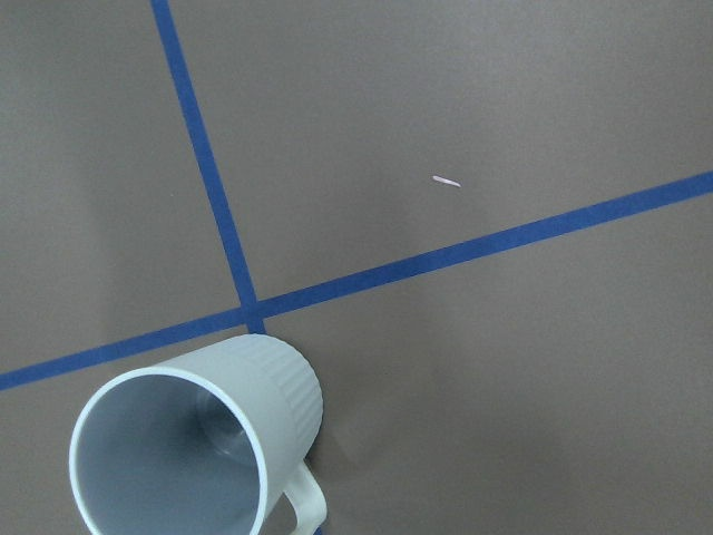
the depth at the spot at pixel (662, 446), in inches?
About 10.0 in

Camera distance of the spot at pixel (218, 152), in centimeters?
About 28.8 cm

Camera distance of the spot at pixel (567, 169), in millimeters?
About 257 mm

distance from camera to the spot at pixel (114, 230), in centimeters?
About 30.0 cm

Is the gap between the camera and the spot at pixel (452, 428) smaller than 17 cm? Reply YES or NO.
NO

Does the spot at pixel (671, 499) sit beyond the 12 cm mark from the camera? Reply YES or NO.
YES

